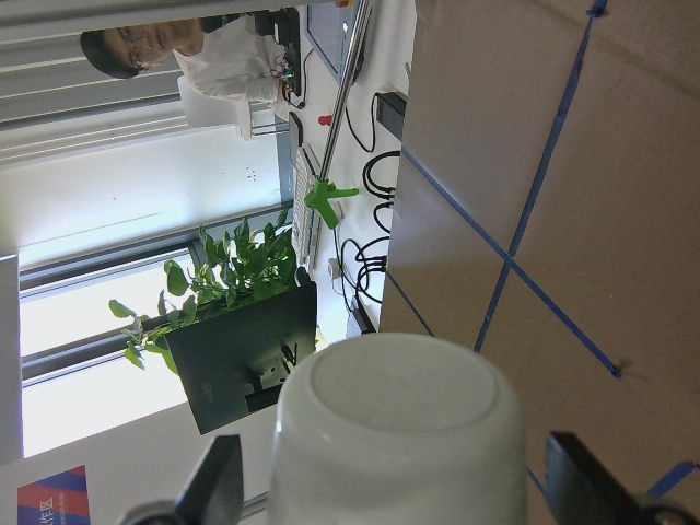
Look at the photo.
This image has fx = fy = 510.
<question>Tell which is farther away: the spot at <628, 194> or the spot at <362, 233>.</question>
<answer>The spot at <362, 233>.</answer>
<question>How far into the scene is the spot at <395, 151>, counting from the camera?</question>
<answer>0.772 m.</answer>
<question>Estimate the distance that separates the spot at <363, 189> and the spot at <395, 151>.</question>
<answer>0.268 m.</answer>
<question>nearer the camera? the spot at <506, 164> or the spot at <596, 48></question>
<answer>The spot at <596, 48>.</answer>
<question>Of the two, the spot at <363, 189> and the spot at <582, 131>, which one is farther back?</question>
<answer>The spot at <363, 189>.</answer>
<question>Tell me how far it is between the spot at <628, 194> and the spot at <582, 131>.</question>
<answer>0.063 m.</answer>
